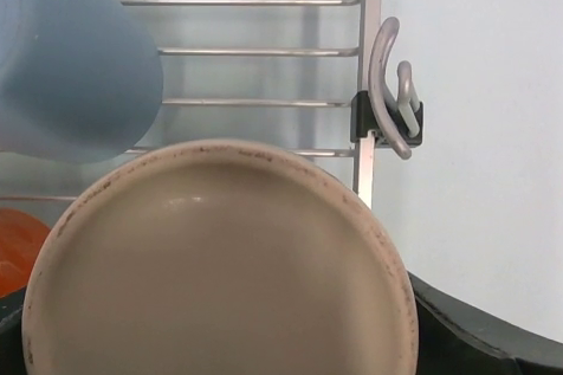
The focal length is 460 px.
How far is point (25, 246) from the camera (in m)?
0.195
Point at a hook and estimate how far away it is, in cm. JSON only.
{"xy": [407, 103], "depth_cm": 14.7}
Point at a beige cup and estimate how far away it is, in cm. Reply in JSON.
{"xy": [220, 318], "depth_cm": 9.2}
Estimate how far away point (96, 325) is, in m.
0.091
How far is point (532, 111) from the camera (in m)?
0.257
